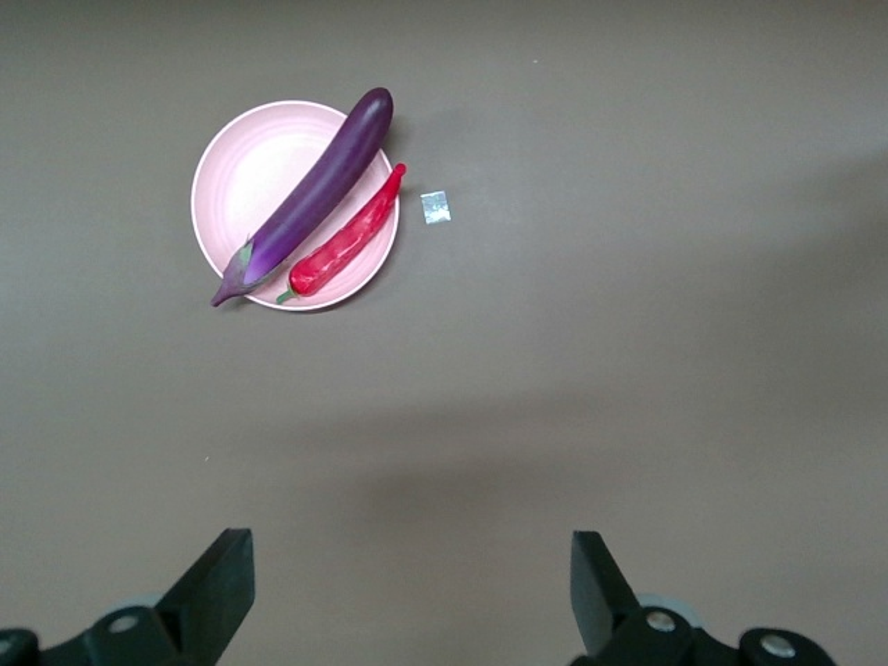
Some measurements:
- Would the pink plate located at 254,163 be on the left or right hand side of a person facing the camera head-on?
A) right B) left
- A
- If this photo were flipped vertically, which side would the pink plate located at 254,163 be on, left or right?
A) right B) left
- B
